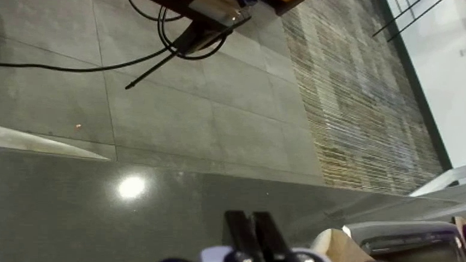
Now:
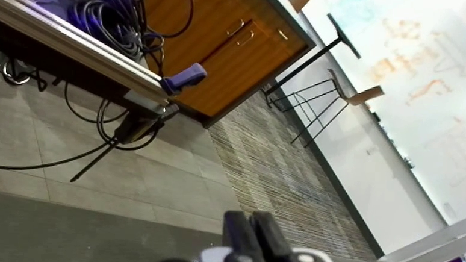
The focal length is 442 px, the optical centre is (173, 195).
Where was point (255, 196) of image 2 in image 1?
[322, 96]
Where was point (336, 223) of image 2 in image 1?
[406, 130]
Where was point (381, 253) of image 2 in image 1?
[449, 166]
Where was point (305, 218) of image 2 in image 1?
[373, 123]
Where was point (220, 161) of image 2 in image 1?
[289, 54]
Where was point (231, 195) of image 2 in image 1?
[296, 94]
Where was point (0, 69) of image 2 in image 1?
out of view
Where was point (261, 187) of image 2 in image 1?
[330, 86]
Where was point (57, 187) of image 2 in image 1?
[114, 79]
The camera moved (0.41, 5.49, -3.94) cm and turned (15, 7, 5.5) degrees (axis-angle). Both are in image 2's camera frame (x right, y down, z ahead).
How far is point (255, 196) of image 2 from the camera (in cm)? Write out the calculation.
Match in image 1: (322, 96)
Lens distortion: small
Without the rotation = (322, 96) rotated by (-15, -7, -5.5) degrees = (257, 204)
Shift in y = 204 − 196 = 8 px, too small to triangulate
Depth by eye ≈ 321.8 cm
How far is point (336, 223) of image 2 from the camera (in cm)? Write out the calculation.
Match in image 1: (406, 130)
Lens distortion: small
Without the rotation = (406, 130) rotated by (-15, -7, -5.5) degrees = (338, 228)
Shift in y = 228 − 223 = 5 px, too small to triangulate
Depth by eye ≈ 467.1 cm
